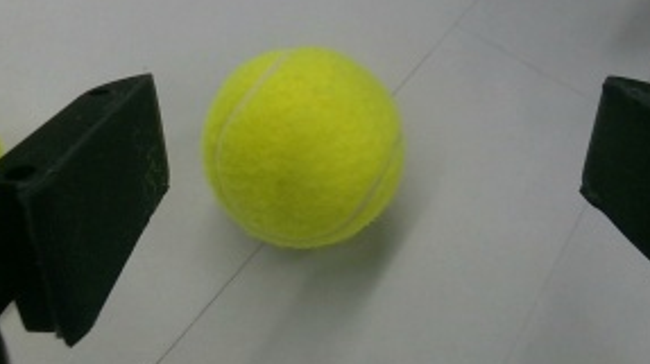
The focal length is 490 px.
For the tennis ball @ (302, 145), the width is 0.06m.
